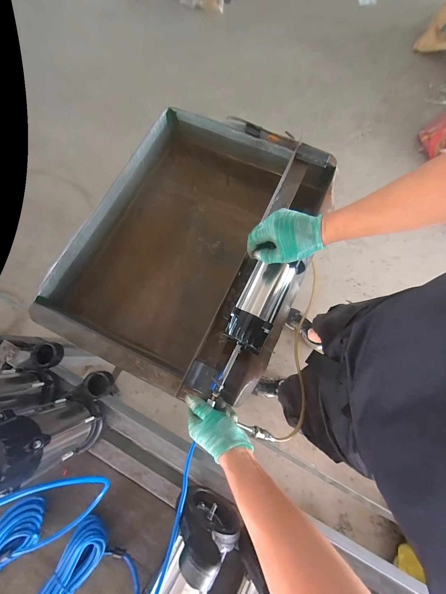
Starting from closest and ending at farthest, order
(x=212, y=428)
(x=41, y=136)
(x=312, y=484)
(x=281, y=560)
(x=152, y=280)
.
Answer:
(x=281, y=560), (x=212, y=428), (x=152, y=280), (x=312, y=484), (x=41, y=136)

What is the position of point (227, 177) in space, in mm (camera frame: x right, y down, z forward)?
(15, -435, 868)

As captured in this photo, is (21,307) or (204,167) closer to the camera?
(204,167)

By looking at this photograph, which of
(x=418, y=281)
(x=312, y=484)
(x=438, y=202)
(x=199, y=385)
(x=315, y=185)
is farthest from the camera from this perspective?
(x=418, y=281)

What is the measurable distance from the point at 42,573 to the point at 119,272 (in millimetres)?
711

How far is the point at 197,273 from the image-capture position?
0.806 meters

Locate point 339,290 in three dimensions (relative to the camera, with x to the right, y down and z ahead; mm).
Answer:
(676, -36, 1379)

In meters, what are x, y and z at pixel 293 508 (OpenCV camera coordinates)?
(0.095, 0.284, 0.319)

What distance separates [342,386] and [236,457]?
202 mm

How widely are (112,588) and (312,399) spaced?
1.730ft

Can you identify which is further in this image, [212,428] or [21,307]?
[21,307]

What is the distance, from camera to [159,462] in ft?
1.731

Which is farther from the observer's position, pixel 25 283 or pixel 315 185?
pixel 25 283

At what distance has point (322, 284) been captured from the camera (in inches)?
54.52

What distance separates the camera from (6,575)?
45.4 cm

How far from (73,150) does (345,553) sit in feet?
7.688

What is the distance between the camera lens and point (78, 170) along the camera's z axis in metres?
1.648

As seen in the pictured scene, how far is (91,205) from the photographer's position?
170.0 centimetres

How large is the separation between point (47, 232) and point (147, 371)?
4.929ft

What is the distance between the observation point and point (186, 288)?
0.820 metres

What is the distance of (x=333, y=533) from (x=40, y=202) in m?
2.025

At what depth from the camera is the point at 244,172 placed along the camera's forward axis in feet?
2.730

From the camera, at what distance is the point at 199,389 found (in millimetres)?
522
